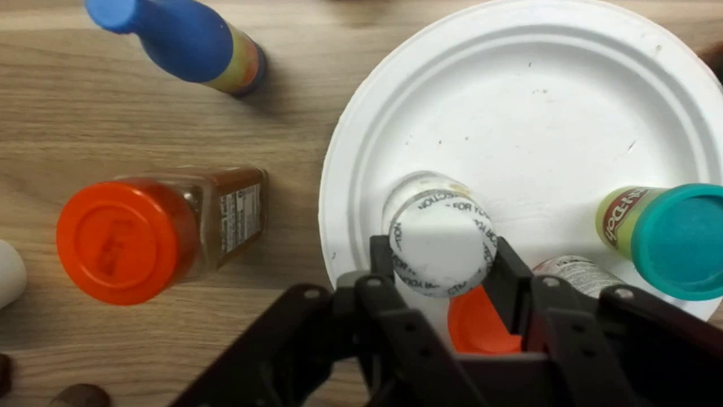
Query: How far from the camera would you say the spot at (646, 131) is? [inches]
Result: ~8.6 in
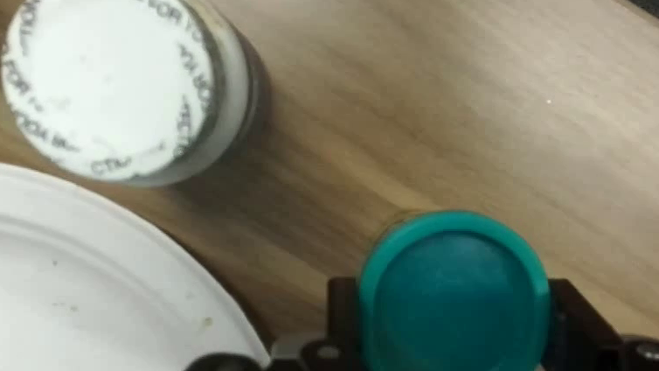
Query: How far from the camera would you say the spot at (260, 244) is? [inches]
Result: ~8.3 in
